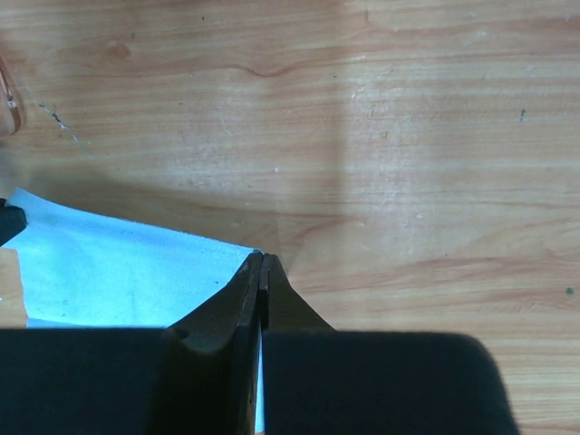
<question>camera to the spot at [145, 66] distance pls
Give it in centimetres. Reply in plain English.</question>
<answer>The spot at [145, 66] is at a depth of 15.4 centimetres.</answer>
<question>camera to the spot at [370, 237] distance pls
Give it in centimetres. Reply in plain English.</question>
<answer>The spot at [370, 237] is at a depth of 17.1 centimetres.</answer>
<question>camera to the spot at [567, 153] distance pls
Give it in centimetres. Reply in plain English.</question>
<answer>The spot at [567, 153] is at a depth of 15.2 centimetres.</answer>
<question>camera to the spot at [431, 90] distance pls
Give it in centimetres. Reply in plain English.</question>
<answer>The spot at [431, 90] is at a depth of 14.9 centimetres.</answer>
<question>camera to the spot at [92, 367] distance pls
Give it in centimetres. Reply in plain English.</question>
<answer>The spot at [92, 367] is at a depth of 3.1 centimetres.</answer>
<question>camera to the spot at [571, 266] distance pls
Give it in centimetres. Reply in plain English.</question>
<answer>The spot at [571, 266] is at a depth of 16.7 centimetres.</answer>
